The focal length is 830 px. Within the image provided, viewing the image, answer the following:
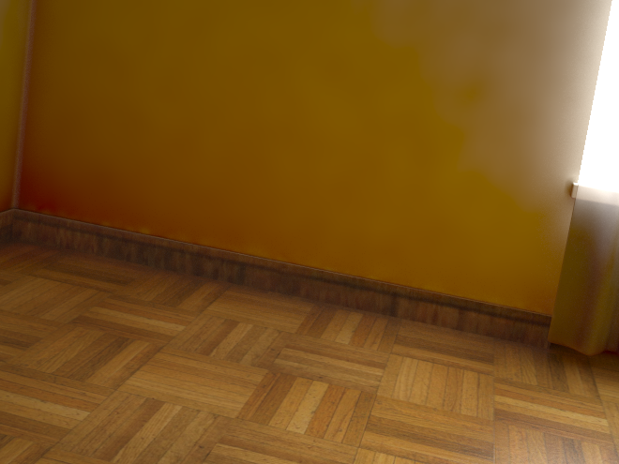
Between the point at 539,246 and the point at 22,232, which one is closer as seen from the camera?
the point at 539,246

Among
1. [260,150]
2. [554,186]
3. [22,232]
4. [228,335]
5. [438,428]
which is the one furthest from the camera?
[22,232]

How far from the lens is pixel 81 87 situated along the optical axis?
253cm

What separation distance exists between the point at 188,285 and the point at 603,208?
1.19 meters

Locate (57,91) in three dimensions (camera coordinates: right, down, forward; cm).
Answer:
(-78, -44, 255)

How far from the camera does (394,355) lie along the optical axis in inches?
85.5

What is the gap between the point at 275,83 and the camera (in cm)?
239

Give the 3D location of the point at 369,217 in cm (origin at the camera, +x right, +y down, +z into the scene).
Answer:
(18, -4, 242)

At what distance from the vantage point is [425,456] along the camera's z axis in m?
1.69

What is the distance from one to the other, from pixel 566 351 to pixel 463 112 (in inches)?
28.9

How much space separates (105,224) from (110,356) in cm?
77

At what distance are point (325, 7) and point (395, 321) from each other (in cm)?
92

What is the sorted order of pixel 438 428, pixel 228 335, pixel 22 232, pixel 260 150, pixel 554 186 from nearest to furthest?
pixel 438 428 → pixel 228 335 → pixel 554 186 → pixel 260 150 → pixel 22 232

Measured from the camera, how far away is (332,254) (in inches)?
97.1

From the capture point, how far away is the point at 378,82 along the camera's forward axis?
2327mm

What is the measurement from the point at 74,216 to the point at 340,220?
85 cm

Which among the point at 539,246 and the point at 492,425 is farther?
the point at 539,246

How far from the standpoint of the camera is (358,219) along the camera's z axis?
7.96ft

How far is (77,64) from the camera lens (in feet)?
8.24

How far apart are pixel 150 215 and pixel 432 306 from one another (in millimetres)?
897

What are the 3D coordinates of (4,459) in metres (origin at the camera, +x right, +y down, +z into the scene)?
(-0.52, 0.39, 1.47)

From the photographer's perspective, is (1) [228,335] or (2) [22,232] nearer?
(1) [228,335]

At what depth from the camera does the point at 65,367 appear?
6.03 feet
